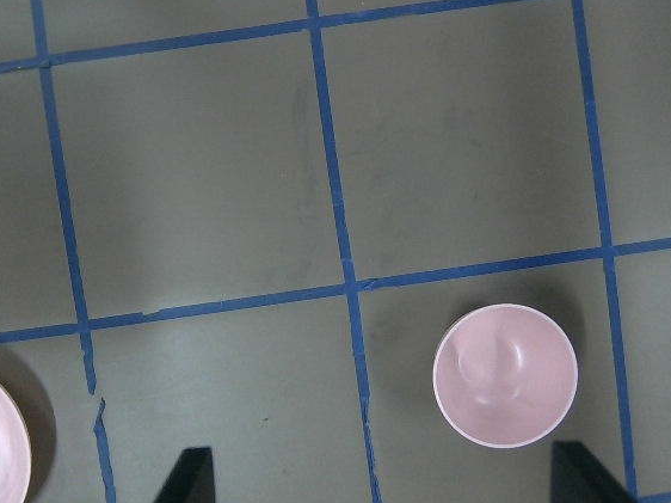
Please tell me the depth of the spot at pixel column 642, row 215 as seen from the camera. Give it in centimetres. A rough figure will do. Reply in plain English.
The camera is separated from the spot at pixel column 642, row 215 by 50 cm.
What distance is there between the spot at pixel column 68, row 454 and the spot at pixel column 642, row 215, in centimetres? A rough figure will do. Reply in plain English.
Taking depth into account, the spot at pixel column 68, row 454 and the spot at pixel column 642, row 215 are 57 cm apart.
Camera distance of the spot at pixel column 239, row 188, in centimetres? A rough figure will do. Reply in plain English.
The camera sees the spot at pixel column 239, row 188 at a depth of 50 cm.
